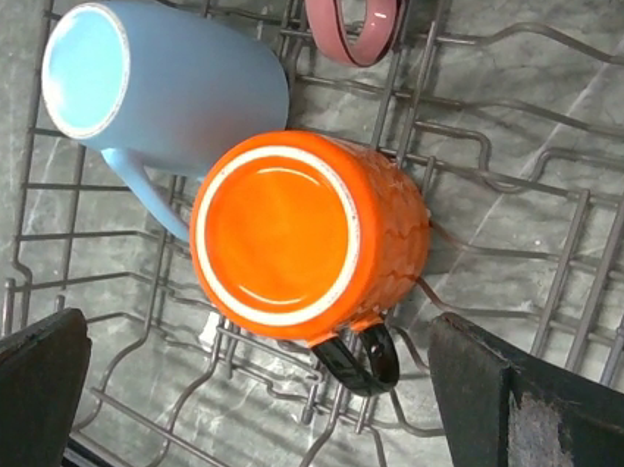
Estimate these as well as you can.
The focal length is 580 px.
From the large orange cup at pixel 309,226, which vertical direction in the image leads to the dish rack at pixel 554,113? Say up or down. Up
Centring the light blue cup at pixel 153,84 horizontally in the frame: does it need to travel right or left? Right
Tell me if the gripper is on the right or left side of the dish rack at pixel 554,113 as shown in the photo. Left
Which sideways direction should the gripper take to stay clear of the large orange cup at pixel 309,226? Left
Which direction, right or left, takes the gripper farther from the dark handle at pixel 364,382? Left
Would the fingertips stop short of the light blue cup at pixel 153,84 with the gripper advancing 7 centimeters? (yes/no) Yes
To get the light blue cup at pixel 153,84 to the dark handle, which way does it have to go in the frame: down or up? Down
